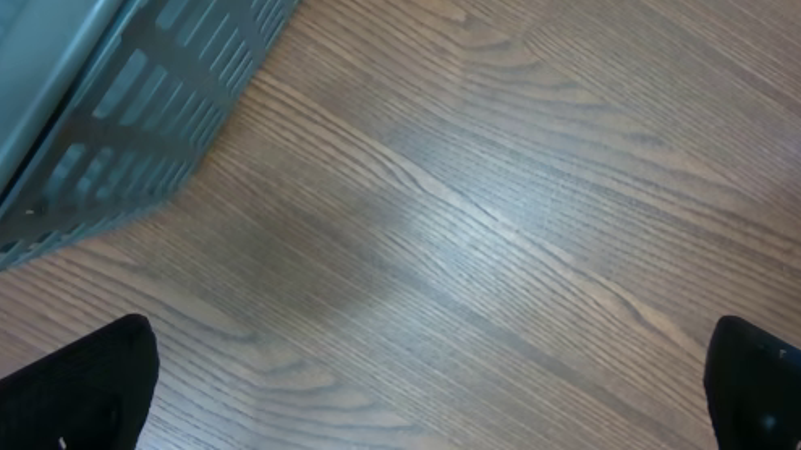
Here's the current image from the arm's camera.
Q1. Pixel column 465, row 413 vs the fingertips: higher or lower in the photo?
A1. lower

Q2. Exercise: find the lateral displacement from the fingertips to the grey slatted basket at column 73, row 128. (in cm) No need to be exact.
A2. left: 10 centimeters

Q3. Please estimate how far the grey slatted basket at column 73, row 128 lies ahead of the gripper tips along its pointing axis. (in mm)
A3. 73 millimeters

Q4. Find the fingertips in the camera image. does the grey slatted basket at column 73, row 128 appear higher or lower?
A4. higher

